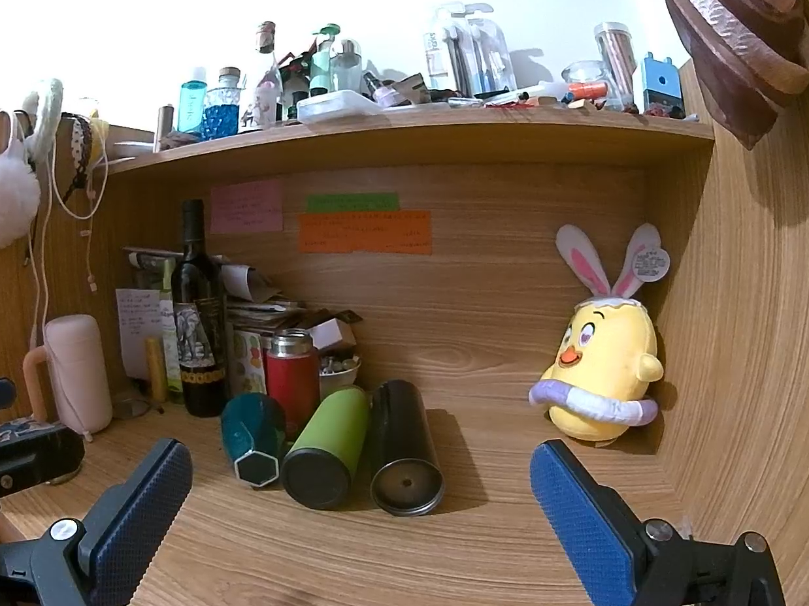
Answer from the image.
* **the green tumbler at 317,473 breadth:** 0.06 m
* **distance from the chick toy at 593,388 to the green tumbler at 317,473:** 0.30 m
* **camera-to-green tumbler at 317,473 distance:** 0.34 m
